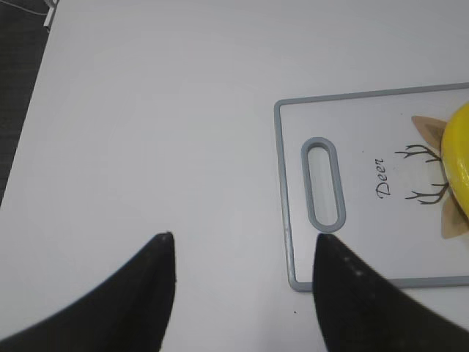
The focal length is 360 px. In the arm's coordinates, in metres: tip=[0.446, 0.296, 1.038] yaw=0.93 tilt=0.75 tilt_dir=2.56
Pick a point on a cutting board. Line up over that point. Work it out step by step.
Cutting board: at (393, 230)
Spot straight below the gripper: (254, 296)
Error right in the image ≈ 0.147 m
Error up in the image ≈ 0.066 m
Image right, in the arm's axes = (cos(yaw), sin(yaw)) = (cos(0.93), sin(0.93)) = (0.598, 0.802)
Image up, in the arm's axes = (-sin(yaw), cos(yaw)) = (-0.802, 0.598)
Move = error right × image right + error up × image up = 0.147 × (0.598, 0.802) + 0.066 × (-0.802, 0.598) = (0.035, 0.157) m
Target = tip + move = (0.446, 0.296) + (0.035, 0.157) = (0.481, 0.453) m
Length of the move = √(0.035² + 0.157²) = 0.161 m
Lined up to begin with (within 0.02 m)? 0.161 ≥ 0.02, so no
